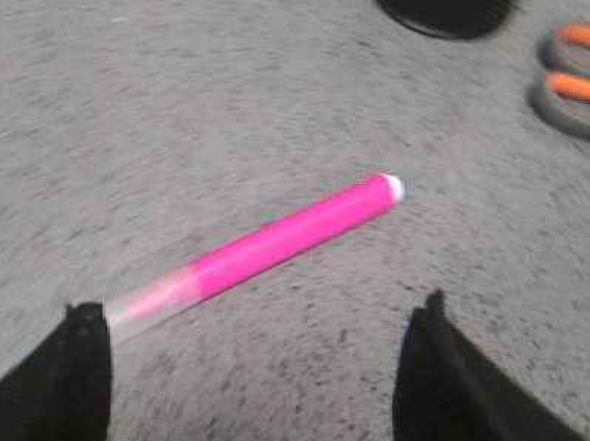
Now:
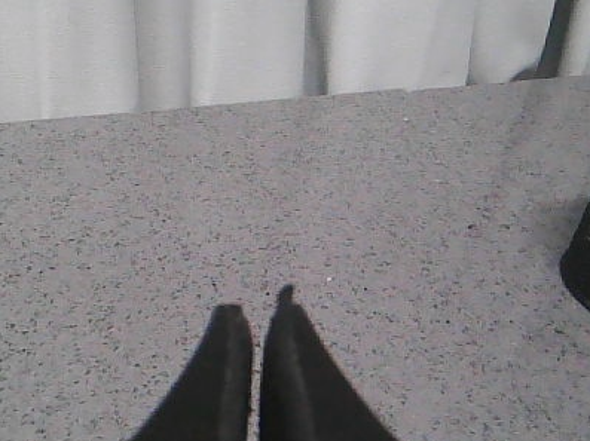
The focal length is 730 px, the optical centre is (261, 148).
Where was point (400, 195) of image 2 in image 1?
out of view
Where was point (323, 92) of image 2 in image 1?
out of view
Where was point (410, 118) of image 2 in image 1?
out of view
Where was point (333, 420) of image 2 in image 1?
on the gripper
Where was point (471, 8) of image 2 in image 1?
out of view
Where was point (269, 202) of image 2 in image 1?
out of view
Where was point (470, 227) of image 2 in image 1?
out of view
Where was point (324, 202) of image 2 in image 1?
out of view
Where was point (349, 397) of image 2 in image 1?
on the gripper
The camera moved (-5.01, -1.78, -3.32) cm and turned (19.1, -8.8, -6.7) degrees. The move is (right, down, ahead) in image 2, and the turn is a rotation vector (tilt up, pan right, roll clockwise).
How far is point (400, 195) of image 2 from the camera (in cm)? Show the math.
Match in image 1: out of view, so can't triangulate
Estimated depth: about 48.3 cm
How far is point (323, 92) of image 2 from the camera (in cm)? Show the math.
Match in image 1: out of view, so can't triangulate
Estimated depth: about 60.9 cm
